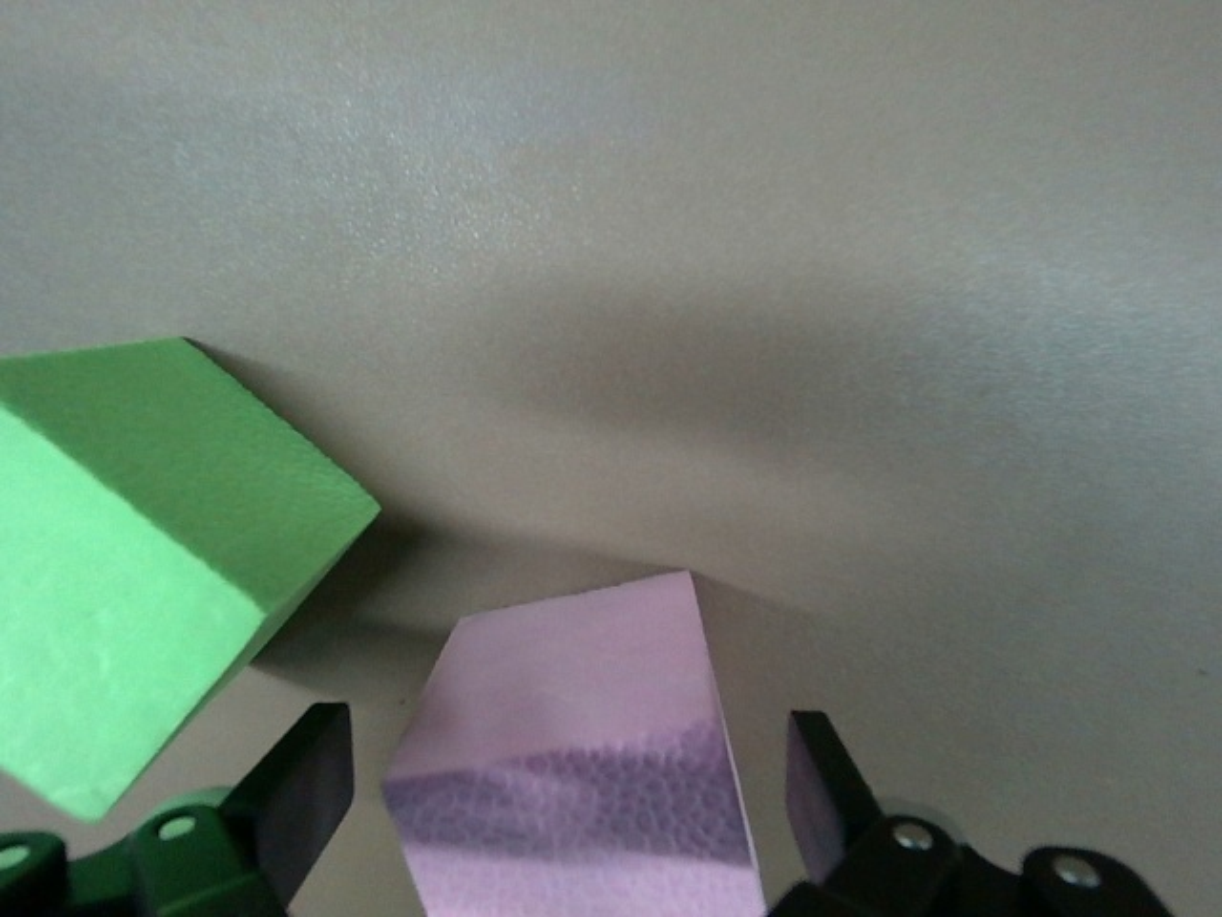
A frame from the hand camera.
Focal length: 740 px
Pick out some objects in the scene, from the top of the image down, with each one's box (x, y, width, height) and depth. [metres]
green foam block: [0, 338, 378, 482]; 0.118 m
purple foam block: [384, 573, 382, 344]; 0.122 m

